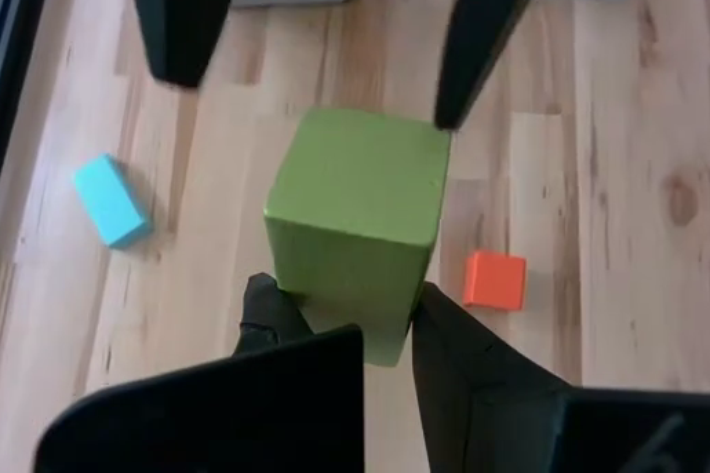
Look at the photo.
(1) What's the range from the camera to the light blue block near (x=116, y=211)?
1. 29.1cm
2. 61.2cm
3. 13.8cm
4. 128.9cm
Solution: 1. 29.1cm
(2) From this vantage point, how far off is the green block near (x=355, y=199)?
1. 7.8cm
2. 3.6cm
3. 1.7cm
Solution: 1. 7.8cm
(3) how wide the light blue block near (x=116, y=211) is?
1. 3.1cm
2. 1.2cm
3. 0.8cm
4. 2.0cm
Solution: 1. 3.1cm
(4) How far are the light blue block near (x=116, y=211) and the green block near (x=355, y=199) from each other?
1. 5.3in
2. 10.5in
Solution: 2. 10.5in
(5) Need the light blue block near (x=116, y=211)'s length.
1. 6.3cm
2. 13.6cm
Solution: 1. 6.3cm
